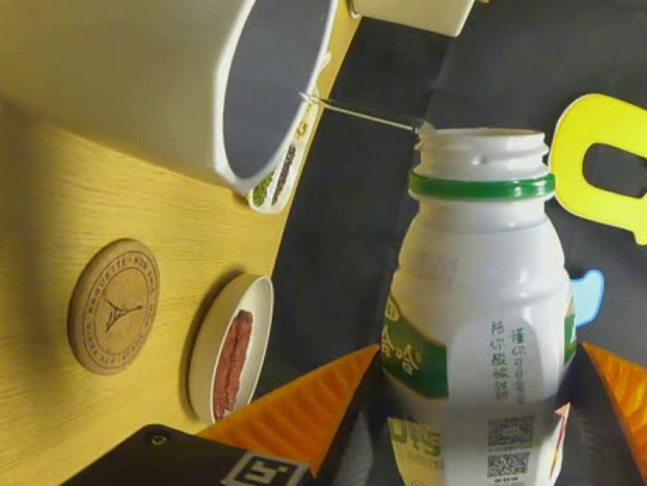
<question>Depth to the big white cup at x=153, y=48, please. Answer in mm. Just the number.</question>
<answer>85</answer>
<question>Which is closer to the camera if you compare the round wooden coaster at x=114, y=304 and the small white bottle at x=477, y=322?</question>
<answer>small white bottle</answer>
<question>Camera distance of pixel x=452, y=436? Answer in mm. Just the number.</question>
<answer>115</answer>
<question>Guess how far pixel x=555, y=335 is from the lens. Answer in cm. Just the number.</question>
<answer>10.6</answer>
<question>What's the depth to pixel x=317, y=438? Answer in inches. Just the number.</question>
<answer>4.0</answer>
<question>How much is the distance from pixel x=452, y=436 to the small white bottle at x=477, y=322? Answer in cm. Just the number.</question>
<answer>4.2</answer>
